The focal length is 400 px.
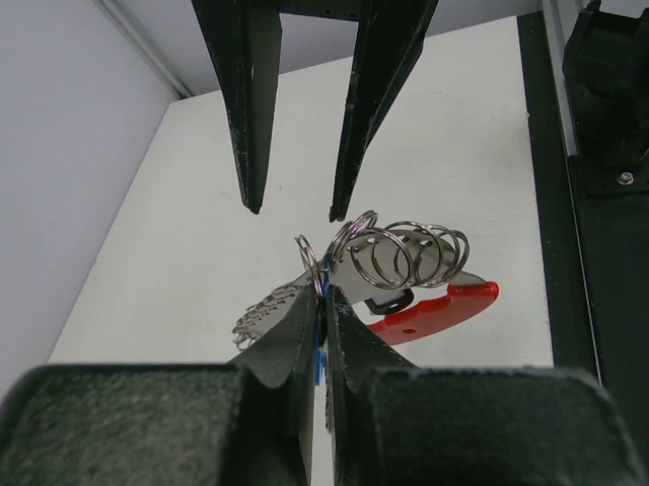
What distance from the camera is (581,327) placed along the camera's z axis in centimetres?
36.6

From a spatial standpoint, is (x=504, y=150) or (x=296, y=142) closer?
(x=504, y=150)

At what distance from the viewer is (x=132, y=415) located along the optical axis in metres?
0.031

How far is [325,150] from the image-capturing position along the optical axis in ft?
1.991

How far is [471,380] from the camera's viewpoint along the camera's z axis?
3.3cm

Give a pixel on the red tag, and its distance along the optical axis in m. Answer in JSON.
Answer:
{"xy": [435, 309], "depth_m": 0.177}

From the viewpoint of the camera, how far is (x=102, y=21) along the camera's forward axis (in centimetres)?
71.8

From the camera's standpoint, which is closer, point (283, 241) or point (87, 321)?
point (283, 241)

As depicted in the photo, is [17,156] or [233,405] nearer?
[233,405]

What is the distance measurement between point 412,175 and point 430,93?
151 mm

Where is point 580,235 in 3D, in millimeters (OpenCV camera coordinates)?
(260, -14, 404)

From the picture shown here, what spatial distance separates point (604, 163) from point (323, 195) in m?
0.334

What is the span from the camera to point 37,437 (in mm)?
30

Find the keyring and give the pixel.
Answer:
(406, 253)

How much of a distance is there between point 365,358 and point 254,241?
503mm

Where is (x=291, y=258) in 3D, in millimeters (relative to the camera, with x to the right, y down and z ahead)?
(-47, 13, 530)

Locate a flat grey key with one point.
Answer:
[459, 270]

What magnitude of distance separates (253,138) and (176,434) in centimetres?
11.4

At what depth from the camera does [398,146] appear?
21.90 inches

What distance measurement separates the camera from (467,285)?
164 mm
